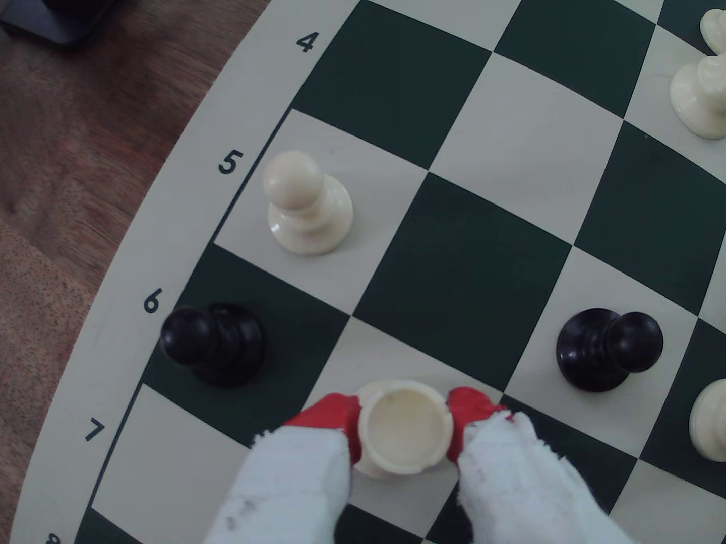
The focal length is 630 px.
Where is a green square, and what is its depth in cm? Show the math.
Position in the image: (462, 278)
Edges: (391, 243), (538, 319)
Apparent size = √((538 - 391)² + (319 - 243)²) = 165 px
Real size ≈ 3.7 cm
Distance = focal length · real size / apparent size = 630 · 3.7 / 165 = 14.1 cm
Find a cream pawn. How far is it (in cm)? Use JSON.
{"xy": [307, 203], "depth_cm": 11.5}
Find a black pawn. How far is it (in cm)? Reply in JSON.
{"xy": [211, 342], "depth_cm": 11.1}
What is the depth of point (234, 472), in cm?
13.1
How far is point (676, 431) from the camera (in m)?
0.131
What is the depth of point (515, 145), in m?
0.142
